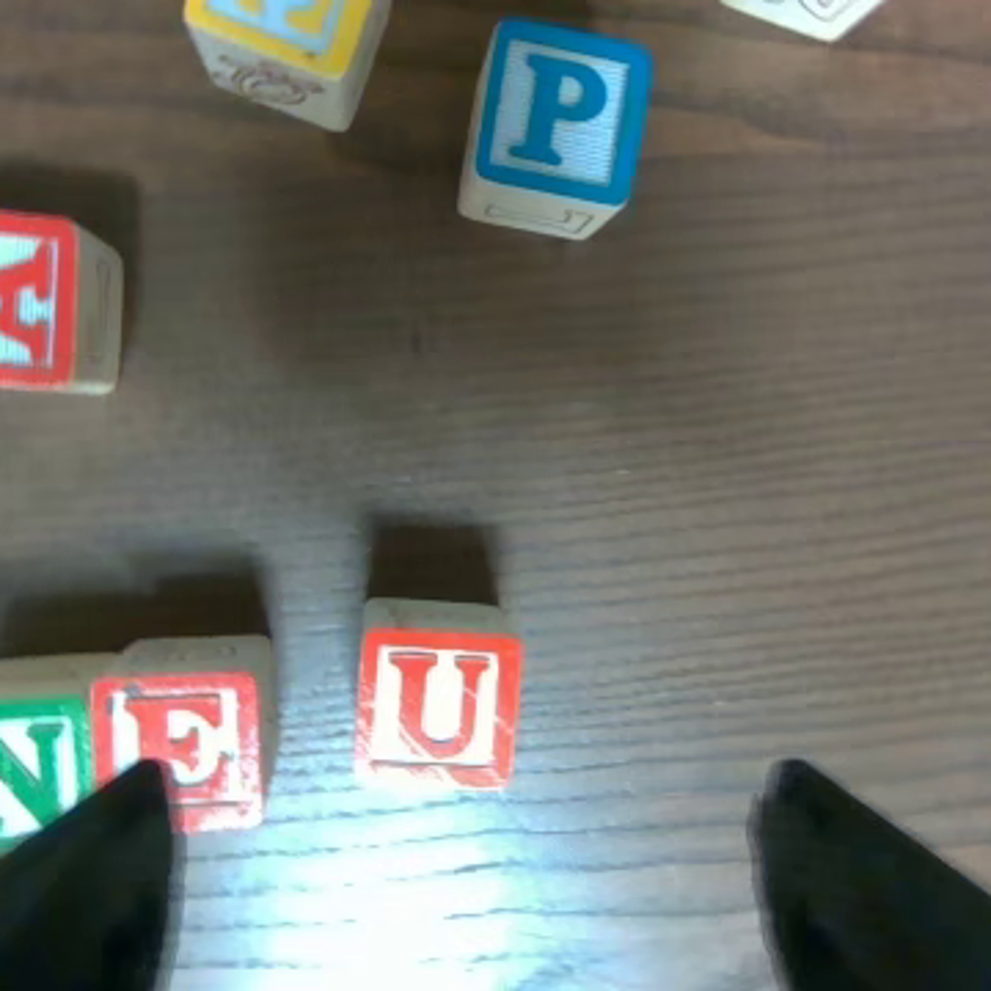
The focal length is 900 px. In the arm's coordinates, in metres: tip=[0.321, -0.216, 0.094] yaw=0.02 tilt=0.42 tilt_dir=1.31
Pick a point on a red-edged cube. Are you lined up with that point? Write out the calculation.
Red-edged cube: pixel (439, 684)
Where the gripper would land: (406, 655)
Offset right in the image ≈ 0.006 m
Offset up in the image ≈ -0.005 m
Image right, in the arm's axes = (cos(yaw), sin(yaw)) = (cos(0.02), sin(0.02)) = (1.000, 0.020)
Image up, in the arm's axes = (-sin(yaw), cos(yaw)) = (-0.020, 1.000)
Move = offset right × image right + offset up × image up = 0.006 × (1.000, 0.020) + (-0.005) × (-0.020, 1.000) = (0.006, -0.005) m
Goal = tip + move = (0.321, -0.216) + (0.006, -0.005) = (0.327, -0.221) m
Length of the move = √(0.006² + (-0.005)²) = 0.008 m
Lined up (within 0.02 m)? 0.008 < 0.02, so yes
